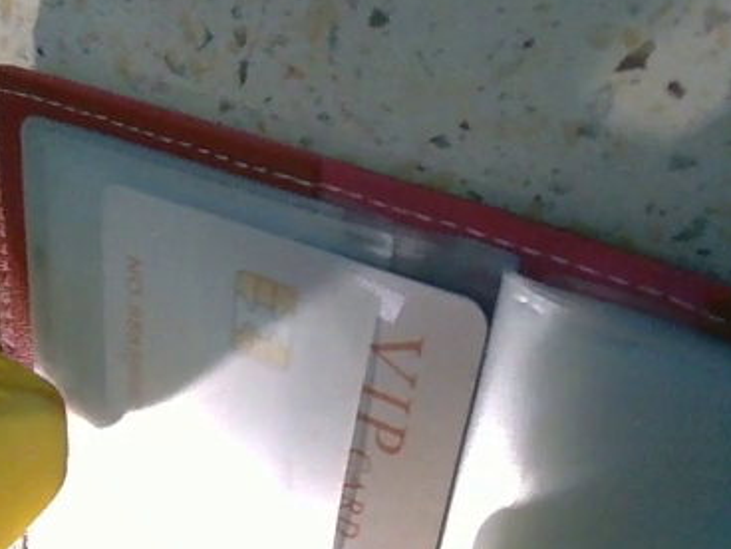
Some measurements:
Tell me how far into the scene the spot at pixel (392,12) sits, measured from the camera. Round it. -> approx. 3 in
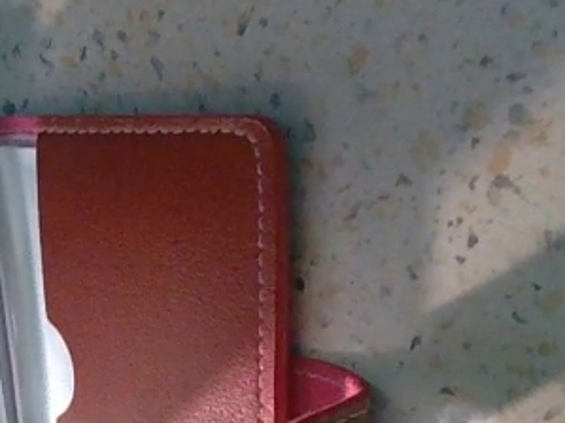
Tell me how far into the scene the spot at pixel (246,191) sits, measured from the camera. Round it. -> approx. 5 in
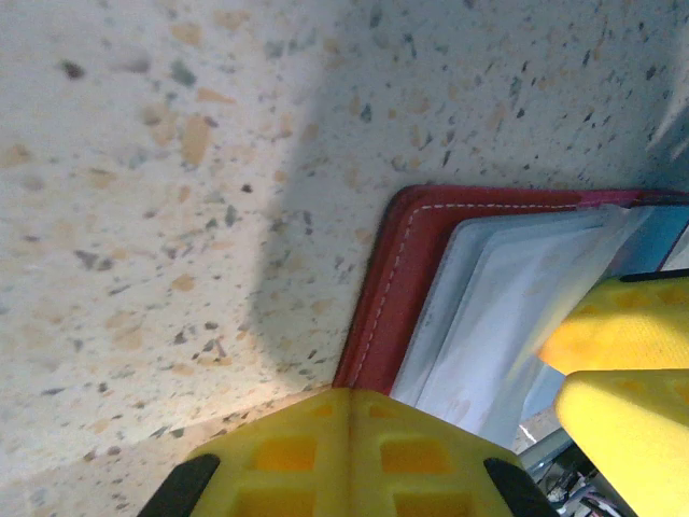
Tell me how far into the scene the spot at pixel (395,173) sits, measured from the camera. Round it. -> approx. 3 in
